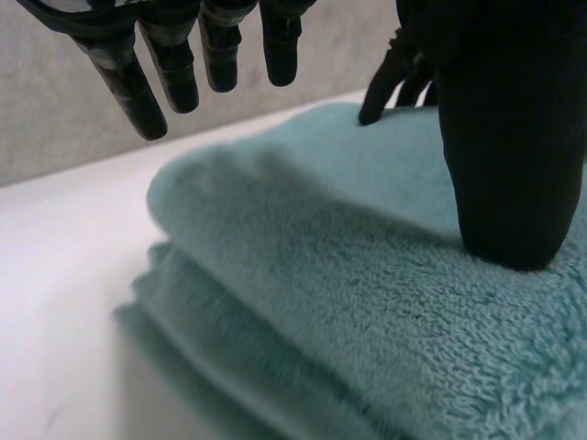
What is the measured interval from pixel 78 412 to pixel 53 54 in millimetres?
500

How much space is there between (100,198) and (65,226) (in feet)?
0.231

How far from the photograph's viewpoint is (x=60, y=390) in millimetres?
238

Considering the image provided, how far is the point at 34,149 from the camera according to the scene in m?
0.529

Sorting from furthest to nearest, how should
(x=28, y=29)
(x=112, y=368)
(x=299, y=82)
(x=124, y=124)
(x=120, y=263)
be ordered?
1. (x=299, y=82)
2. (x=124, y=124)
3. (x=28, y=29)
4. (x=120, y=263)
5. (x=112, y=368)

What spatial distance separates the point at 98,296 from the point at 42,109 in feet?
1.216

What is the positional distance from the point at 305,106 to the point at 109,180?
414mm

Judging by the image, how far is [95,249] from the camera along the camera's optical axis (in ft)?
1.174

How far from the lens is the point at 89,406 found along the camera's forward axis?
0.749 feet

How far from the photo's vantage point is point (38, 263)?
1.118 ft

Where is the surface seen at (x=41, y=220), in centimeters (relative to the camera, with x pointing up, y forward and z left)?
(0.3, 40.6, 28.7)

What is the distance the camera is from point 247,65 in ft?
2.151

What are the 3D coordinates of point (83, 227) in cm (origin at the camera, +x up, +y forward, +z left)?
(-0.5, 39.2, 23.2)

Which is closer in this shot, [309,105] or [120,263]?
[120,263]

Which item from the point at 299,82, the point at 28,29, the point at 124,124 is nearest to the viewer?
the point at 28,29

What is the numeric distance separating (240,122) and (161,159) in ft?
0.615

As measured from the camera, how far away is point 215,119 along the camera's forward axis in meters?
0.657

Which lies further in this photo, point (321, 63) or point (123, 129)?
point (321, 63)

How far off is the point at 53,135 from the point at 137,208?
0.237 m

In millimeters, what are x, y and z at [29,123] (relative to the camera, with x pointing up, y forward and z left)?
(145, 516, 383)

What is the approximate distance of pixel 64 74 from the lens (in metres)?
0.520

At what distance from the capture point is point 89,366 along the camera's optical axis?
0.252 m

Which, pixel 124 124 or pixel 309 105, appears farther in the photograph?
pixel 309 105
